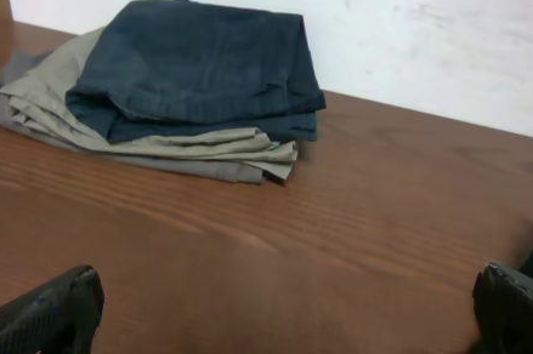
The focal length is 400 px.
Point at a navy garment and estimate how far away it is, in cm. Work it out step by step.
Pixel: (197, 68)
Edge pixels: (81, 71), (312, 68)
Size in pixels = sqrt((312 - 81)^2 + (71 - 68)^2) = 231 px
True size ≈ 25.5 cm
Distance from the camera = focal length * true size / size in pixels = 400 * 25.5 / 231 = 44.2 cm
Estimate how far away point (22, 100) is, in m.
0.354
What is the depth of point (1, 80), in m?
0.402
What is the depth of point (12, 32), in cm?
60.8
